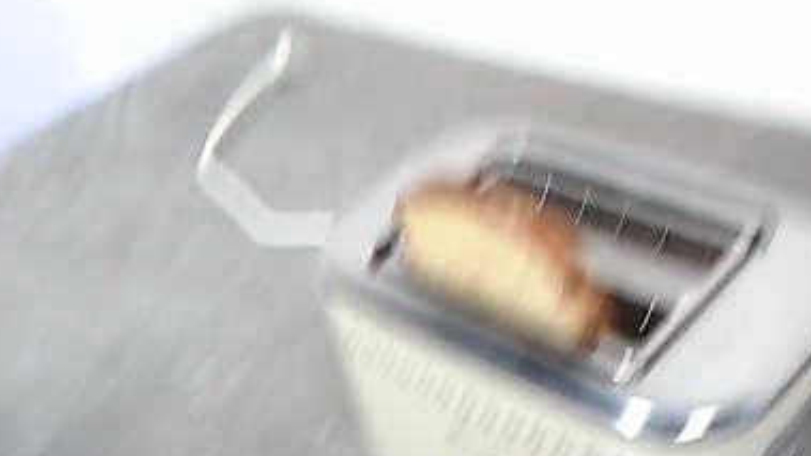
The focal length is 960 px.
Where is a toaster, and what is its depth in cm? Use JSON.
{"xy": [664, 439], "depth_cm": 37.5}
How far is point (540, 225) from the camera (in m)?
0.408
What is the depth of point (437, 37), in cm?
107.4
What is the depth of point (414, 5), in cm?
107.3
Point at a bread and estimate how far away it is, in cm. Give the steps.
Position in the image: (501, 255)
Opposite edges: (398, 200), (608, 302)
Size in pixels = sqrt((608 - 398)**2 + (302 - 200)**2) = 233 px
Actual size ~ 10.9 cm
Depth = focal length * actual size / size in pixels = 960 * 10.9 / 233 = 44.9 cm
